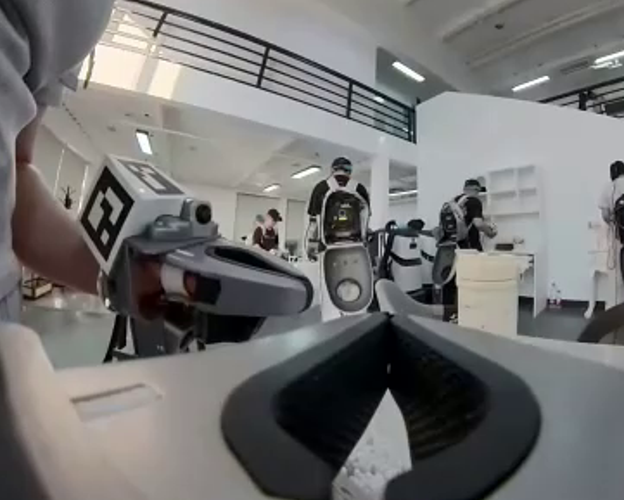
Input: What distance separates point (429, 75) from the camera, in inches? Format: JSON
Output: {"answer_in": 187.5}
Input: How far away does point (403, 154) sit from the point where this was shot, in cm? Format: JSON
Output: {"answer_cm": 418.2}
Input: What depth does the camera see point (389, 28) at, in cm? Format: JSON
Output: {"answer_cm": 398.9}
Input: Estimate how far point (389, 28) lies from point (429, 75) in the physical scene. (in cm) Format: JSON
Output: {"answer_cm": 153.7}
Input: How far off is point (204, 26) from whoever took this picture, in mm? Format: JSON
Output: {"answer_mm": 2758}
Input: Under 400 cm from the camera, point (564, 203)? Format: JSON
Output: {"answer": true}
